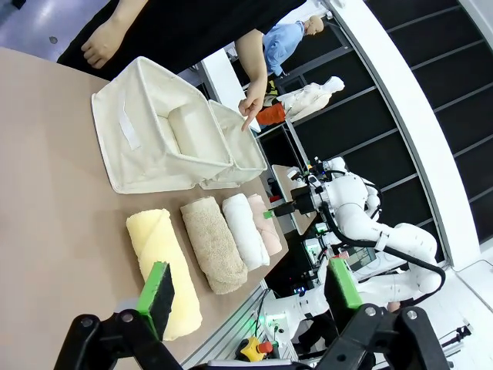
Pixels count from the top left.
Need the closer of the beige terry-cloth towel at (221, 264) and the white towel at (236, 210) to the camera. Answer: The beige terry-cloth towel is closer.
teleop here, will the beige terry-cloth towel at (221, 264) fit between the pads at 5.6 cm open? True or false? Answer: False.
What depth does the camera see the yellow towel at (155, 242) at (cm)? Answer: Close to 41.7 cm.
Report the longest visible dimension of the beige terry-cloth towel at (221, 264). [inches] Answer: Roughly 7.9 in.
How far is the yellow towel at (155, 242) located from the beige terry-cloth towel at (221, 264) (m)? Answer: roughly 0.183 m
